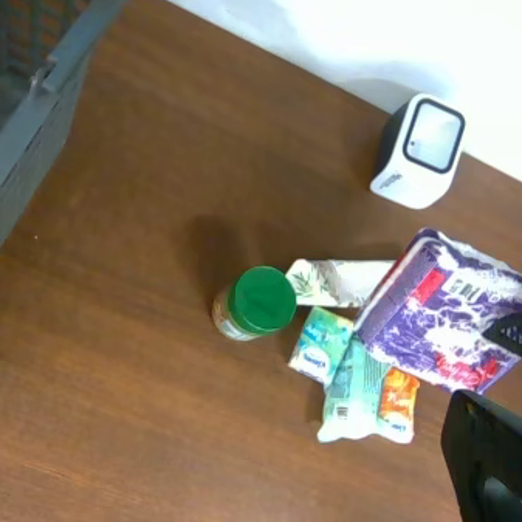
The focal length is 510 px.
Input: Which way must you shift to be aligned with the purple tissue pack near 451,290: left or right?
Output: From what I can see, right.
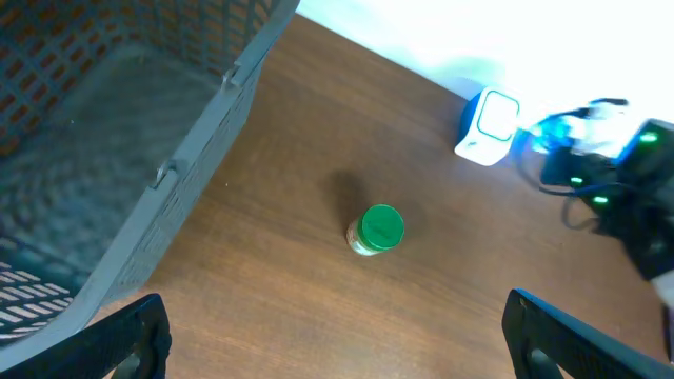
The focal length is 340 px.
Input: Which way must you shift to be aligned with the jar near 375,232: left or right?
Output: From what I can see, right.
